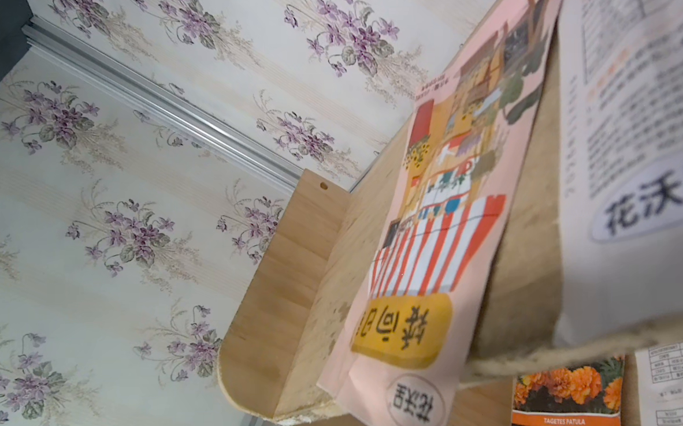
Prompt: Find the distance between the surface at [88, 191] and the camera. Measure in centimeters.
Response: Estimated at 65.8 centimeters.

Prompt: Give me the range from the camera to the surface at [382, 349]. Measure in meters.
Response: 0.138 meters, roughly.

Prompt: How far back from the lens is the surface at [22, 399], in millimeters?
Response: About 561 millimeters.

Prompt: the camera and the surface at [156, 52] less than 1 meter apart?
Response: Yes

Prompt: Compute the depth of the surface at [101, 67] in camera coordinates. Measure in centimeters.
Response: The surface at [101, 67] sits about 68.8 centimeters away.

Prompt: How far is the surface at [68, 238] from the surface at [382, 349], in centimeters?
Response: Around 64.8 centimeters, point to point.

